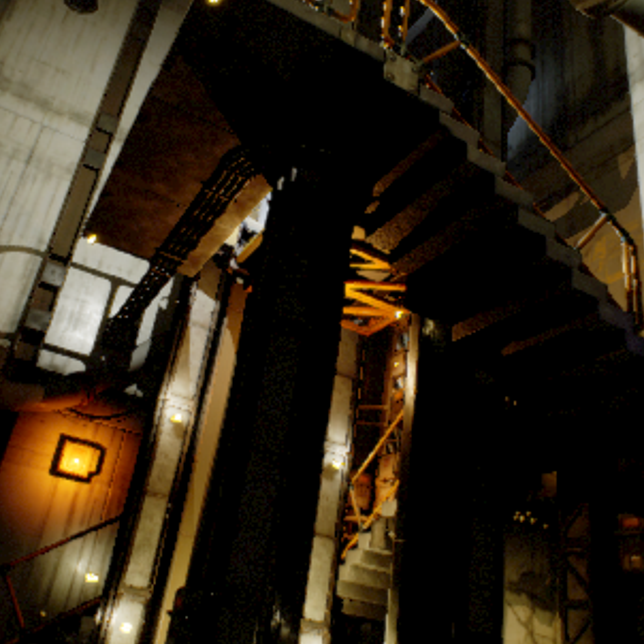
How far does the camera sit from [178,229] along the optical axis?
10.5 metres

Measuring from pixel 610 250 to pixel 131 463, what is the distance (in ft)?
31.4

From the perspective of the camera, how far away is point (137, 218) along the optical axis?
1044 cm

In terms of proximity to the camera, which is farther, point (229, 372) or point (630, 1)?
point (229, 372)

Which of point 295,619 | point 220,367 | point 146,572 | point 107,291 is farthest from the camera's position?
point 107,291

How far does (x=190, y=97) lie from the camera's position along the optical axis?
7.89 meters

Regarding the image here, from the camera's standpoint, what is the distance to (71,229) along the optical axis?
1415 cm

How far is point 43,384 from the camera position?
40.5 ft

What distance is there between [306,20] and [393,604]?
659cm

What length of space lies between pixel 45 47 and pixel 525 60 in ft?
34.8

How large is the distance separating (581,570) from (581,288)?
4264mm

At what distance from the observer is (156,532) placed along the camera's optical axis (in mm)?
10601

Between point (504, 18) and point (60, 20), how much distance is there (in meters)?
10.2

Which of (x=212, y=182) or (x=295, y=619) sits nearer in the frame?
(x=295, y=619)

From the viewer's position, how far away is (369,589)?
1224cm

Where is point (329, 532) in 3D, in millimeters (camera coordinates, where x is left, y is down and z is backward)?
(-98, 3650, -12066)

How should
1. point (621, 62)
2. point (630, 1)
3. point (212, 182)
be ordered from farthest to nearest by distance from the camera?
1. point (621, 62)
2. point (212, 182)
3. point (630, 1)

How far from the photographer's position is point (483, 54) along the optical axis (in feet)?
39.1

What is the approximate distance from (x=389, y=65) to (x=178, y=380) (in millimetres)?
6606

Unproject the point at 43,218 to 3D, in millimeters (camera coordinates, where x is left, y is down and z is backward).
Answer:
(5844, -2184, -13976)

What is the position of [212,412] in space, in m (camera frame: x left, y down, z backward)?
(1.90, 1.52, -11.62)

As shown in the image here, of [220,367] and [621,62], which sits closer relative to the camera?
[220,367]

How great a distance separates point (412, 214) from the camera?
8193 mm
